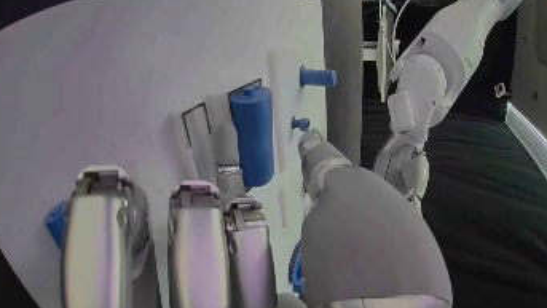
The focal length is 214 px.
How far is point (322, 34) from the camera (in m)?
0.315
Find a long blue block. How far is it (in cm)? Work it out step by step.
Pixel: (255, 128)
Edges: (238, 138), (272, 132)
Size in the image = √((272 - 238)² + (138 - 132)²) = 35 px
Physical size ≈ 2.6 cm
Distance from the camera = focal length × physical size / size in the image = 214 × 2.6 / 35 = 15.9 cm
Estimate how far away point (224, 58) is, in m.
0.155
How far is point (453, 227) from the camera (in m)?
0.984
